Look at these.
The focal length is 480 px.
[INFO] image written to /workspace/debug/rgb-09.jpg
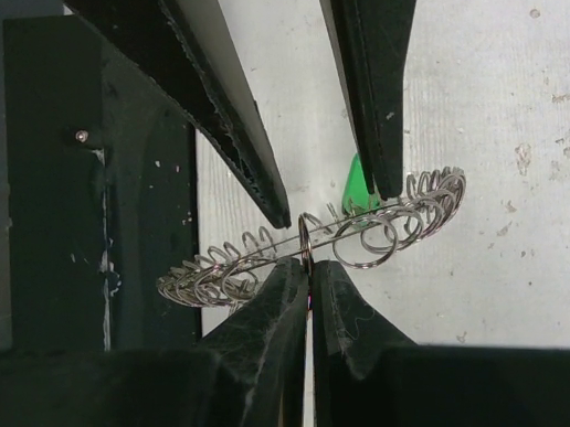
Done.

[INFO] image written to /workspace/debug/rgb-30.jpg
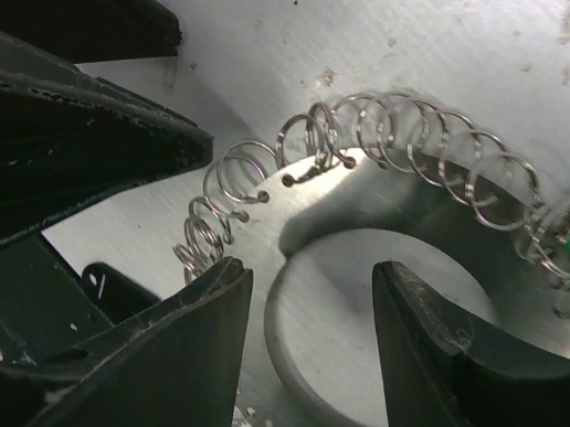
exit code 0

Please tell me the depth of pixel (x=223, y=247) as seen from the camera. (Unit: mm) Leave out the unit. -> 193
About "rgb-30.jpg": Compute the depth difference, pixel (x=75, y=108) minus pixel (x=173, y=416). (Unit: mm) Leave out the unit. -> 33
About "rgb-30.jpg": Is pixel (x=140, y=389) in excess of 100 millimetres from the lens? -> no
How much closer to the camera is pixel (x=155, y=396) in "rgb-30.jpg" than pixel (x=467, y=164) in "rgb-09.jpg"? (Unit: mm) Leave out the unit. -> 252
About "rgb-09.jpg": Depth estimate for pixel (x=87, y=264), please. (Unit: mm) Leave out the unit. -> 350
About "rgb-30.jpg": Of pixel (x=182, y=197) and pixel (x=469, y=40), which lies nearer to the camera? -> pixel (x=469, y=40)
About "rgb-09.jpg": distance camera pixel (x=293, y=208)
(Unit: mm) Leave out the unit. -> 339
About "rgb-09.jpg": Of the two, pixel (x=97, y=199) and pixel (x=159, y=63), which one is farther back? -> pixel (x=97, y=199)
